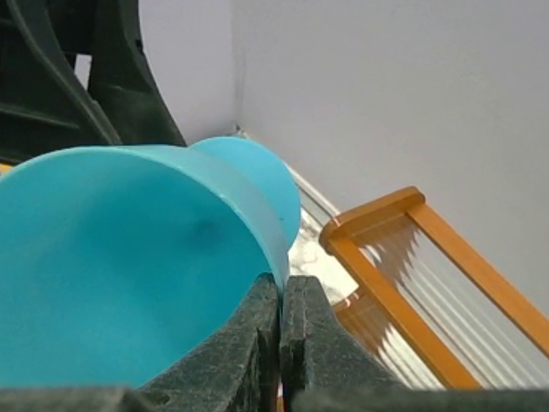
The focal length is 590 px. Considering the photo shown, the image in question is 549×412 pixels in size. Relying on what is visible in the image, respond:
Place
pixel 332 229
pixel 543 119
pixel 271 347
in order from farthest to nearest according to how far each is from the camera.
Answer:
pixel 543 119
pixel 332 229
pixel 271 347

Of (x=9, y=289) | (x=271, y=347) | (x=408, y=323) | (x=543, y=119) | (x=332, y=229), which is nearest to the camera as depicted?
(x=271, y=347)

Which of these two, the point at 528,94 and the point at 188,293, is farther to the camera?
the point at 528,94

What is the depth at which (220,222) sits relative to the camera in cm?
19.7

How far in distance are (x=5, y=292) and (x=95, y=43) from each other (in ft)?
0.689

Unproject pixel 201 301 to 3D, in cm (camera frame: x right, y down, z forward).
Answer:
(-2.4, 3.1, 19.4)

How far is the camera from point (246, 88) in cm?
103.7

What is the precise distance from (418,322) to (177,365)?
0.374m

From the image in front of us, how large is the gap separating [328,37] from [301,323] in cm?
72.5

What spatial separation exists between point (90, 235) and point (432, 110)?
56.7 cm

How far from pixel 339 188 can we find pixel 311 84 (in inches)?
6.50

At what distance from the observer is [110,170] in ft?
0.530

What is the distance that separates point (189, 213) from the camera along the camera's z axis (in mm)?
193

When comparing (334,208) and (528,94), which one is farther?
(334,208)

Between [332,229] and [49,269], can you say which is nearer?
[49,269]

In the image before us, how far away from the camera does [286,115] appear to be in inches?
37.63

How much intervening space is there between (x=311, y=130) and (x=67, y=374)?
0.775 meters

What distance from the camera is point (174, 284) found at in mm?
193

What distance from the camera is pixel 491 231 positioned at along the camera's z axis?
672 millimetres

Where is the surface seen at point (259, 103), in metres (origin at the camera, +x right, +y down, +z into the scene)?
(-0.025, -0.177, 1.019)

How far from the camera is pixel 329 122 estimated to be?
2.828ft

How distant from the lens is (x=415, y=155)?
73.3 centimetres

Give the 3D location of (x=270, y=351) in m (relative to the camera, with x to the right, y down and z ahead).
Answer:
(-0.001, 0.025, 0.102)
